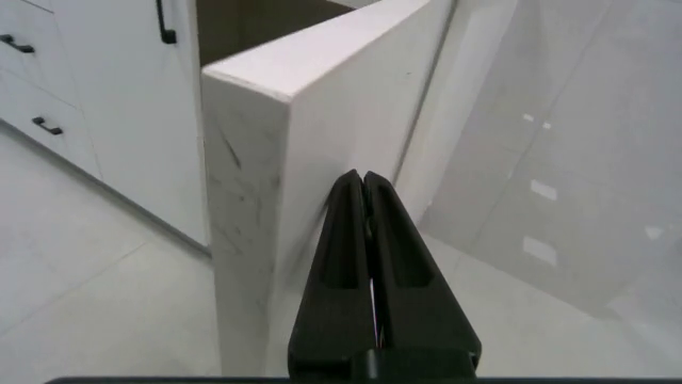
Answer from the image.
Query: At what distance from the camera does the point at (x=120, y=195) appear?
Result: Looks like 1039 millimeters.
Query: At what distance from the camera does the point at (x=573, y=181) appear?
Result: Looks like 916 millimeters.
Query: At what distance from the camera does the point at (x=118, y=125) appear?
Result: Looks like 850 millimeters.
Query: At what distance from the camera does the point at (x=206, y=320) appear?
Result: Looks like 786 millimeters.
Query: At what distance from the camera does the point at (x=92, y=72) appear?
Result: Looks like 795 millimeters.
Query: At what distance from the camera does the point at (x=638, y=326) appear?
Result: Looks like 984 millimeters.
